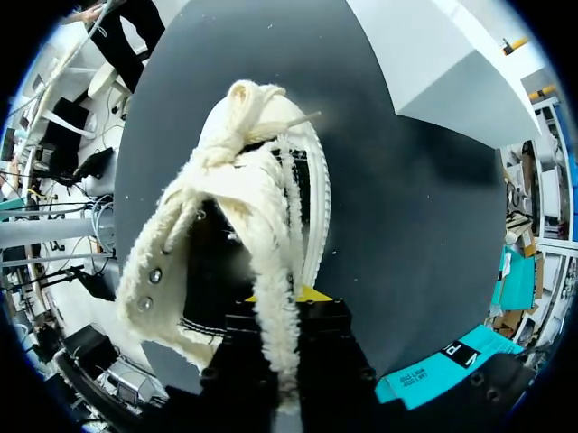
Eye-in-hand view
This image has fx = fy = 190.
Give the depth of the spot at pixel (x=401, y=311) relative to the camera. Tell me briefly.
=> About 0.183 m from the camera.
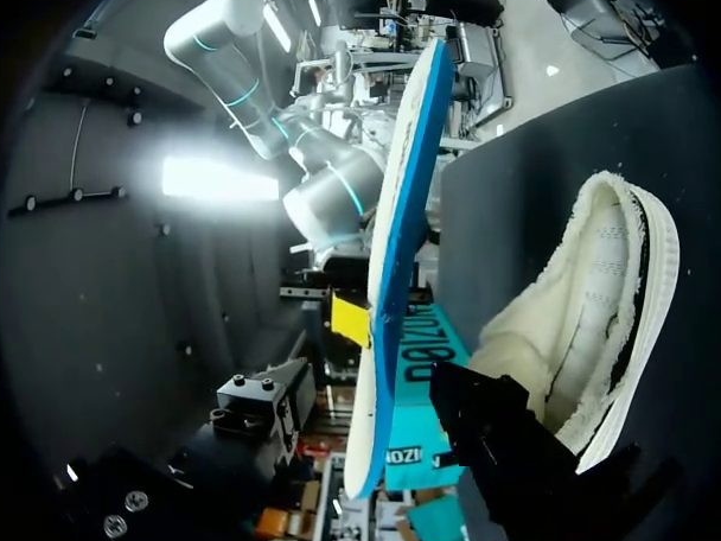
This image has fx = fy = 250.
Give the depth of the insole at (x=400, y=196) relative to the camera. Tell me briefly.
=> About 0.074 m from the camera.
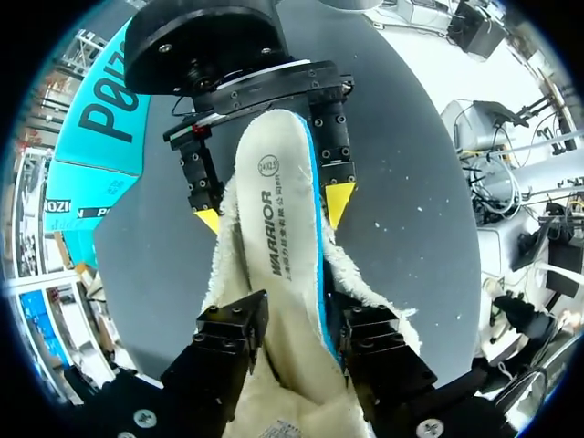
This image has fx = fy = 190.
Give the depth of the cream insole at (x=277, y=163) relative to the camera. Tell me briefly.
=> About 0.095 m from the camera.
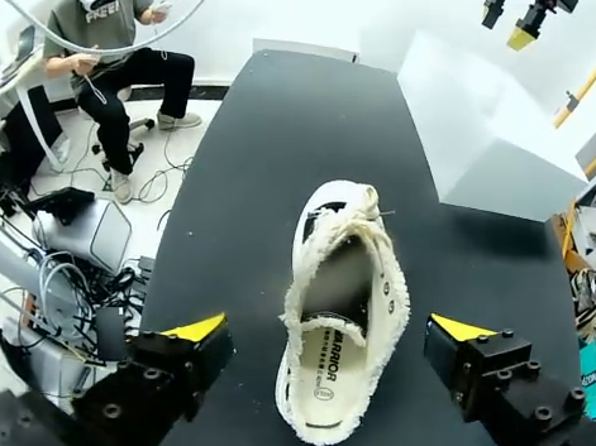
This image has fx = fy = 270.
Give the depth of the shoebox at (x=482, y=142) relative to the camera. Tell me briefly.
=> About 0.255 m from the camera.
